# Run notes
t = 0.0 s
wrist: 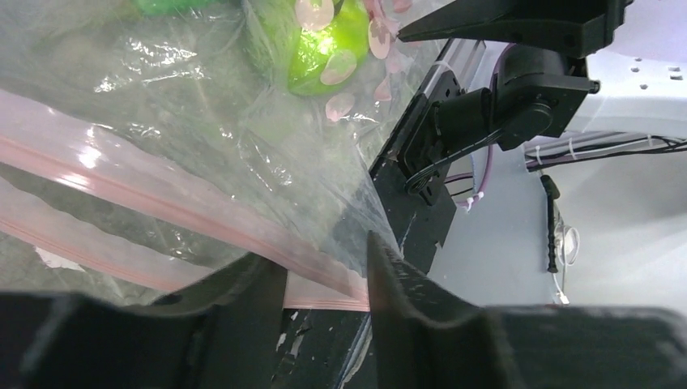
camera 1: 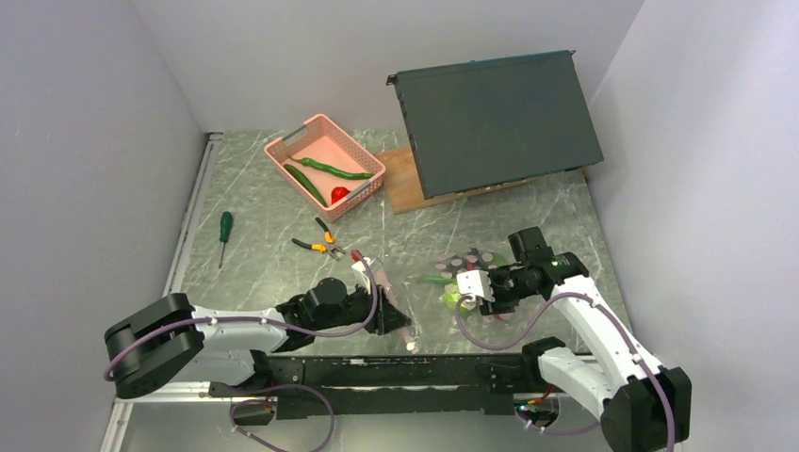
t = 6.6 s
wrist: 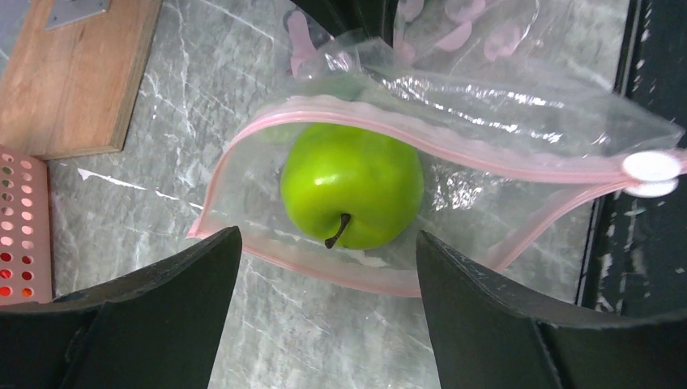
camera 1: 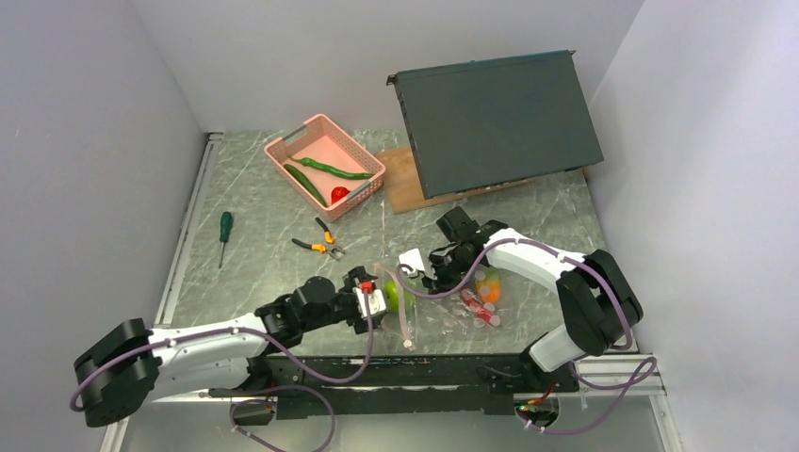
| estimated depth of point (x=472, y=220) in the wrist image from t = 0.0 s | 451 mm |
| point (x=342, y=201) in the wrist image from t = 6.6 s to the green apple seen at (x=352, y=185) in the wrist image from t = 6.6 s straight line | 11 mm |
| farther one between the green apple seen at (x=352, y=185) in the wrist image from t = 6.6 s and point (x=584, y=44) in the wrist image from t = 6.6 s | Point (x=584, y=44) in the wrist image from t = 6.6 s |
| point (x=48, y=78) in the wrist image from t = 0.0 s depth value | 157 mm |
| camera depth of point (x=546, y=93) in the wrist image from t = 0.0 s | 296 mm |
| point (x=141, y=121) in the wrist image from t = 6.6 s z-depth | 338 mm |
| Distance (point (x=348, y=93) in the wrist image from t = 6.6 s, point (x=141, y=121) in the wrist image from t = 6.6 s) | 287 mm |
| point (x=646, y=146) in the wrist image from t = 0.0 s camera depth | 554 mm |
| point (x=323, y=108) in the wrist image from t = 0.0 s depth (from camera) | 286 mm |
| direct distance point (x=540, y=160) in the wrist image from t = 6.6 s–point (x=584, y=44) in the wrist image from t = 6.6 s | 147 mm |
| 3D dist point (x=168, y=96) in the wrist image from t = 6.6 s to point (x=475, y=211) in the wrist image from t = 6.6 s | 298 mm |
